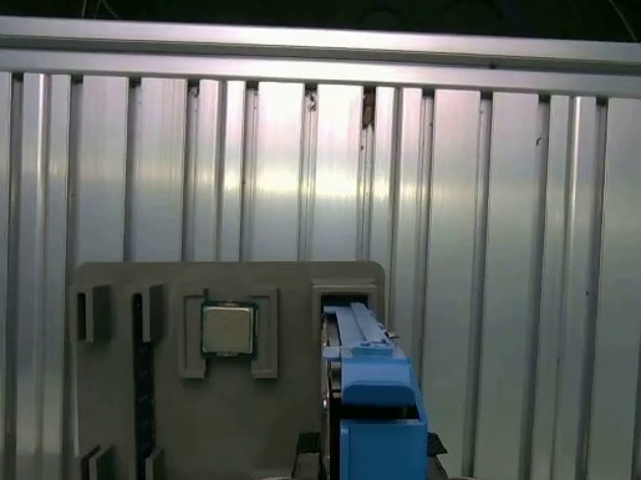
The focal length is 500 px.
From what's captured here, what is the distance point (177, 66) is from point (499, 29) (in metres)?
1.038

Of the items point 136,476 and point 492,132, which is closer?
point 136,476

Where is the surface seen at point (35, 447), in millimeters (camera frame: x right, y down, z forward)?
(-198, 144, 338)

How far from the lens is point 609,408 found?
333mm

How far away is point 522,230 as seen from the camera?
33.7 centimetres

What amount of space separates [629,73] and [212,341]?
1.112 ft

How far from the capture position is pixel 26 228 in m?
0.343

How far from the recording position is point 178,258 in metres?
0.339

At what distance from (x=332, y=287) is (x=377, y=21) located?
1.026m

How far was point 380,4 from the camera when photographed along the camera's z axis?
116.3 cm

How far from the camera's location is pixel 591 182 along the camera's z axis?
0.338 meters

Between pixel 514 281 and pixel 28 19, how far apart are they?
1.243ft

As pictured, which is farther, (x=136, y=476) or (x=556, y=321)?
(x=556, y=321)

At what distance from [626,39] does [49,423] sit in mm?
1372

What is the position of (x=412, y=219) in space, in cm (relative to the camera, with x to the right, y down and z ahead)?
(6.3, -1.4, 33.8)

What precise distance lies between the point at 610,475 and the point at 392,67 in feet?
1.060

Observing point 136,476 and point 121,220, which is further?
point 121,220

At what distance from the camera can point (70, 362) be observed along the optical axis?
33.9 centimetres

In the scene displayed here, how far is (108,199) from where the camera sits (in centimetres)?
34.2

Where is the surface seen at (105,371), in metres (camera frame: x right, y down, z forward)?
(-0.145, 0.089, 0.331)

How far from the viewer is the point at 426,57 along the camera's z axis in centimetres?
34.2
